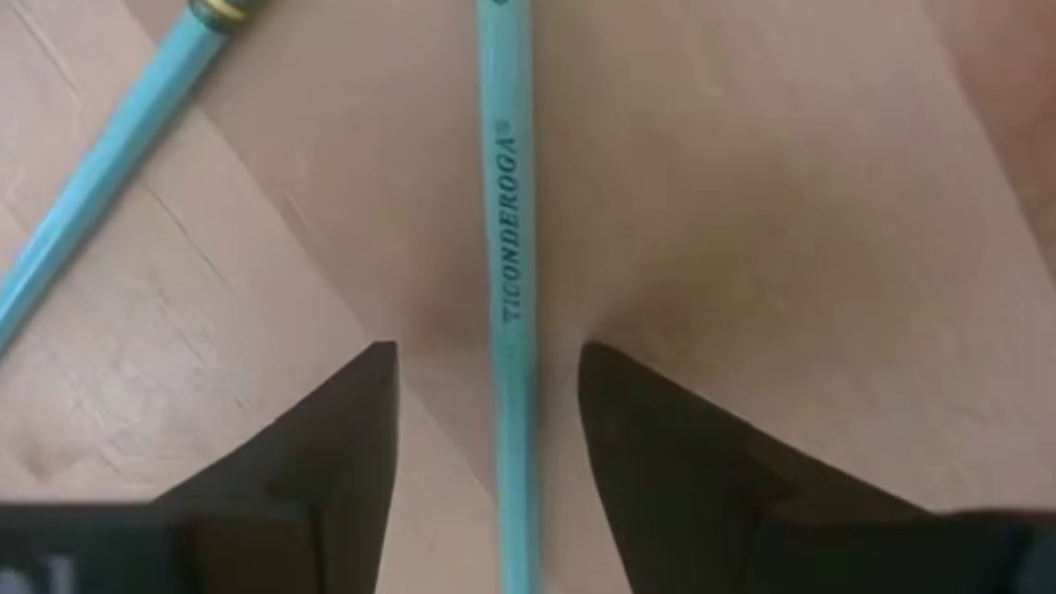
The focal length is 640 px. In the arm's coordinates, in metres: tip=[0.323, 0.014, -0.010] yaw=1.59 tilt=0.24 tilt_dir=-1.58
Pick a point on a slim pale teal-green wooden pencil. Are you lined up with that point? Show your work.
Slim pale teal-green wooden pencil: at (502, 258)
Going straight down, the gripper lands at: (497, 381)
Gap right in the picture ≈ 0.000 m
Gap up in the picture ≈ 0.022 m
Picture right, in the arm's axes = (cos(yaw), sin(yaw)) = (cos(1.59), sin(1.59)) = (-0.019, 1.000)
Picture up, in the arm's axes = (-sin(yaw), cos(yaw)) = (-1.000, -0.019)
Move = gap right × picture right + gap up × picture up = 0.000 × (-0.019, 1.000) + 0.022 × (-1.000, -0.019) = (-0.022, 0.000) m
New position = tip + move = (0.323, 0.014) + (-0.022, 0.000) = (0.301, 0.014) m
Length of the move = √((-0.022)² + 0.000²) = 0.022 m
Lined up (within 0.02 m)? 0.022 ≥ 0.02, so no
